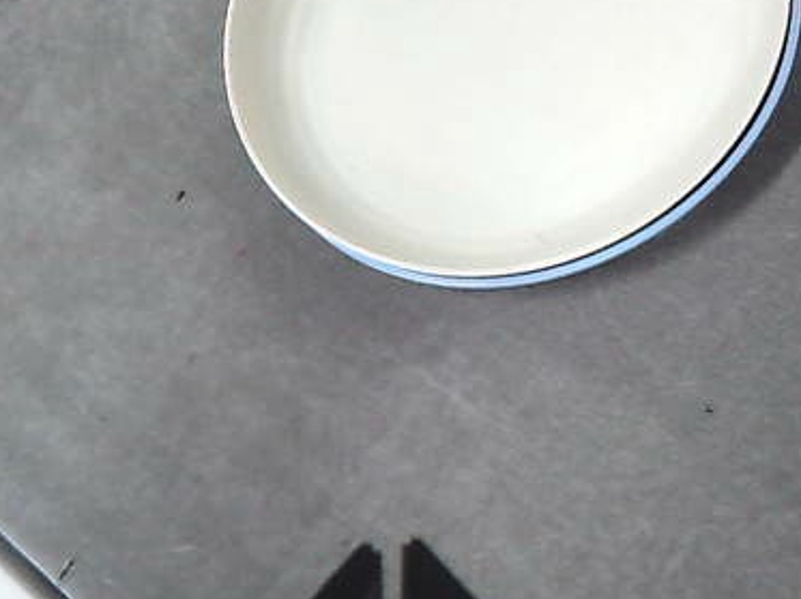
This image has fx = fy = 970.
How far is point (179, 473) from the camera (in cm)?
36.5
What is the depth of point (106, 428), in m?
0.381
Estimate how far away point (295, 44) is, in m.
0.405
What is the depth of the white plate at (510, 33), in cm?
36.1
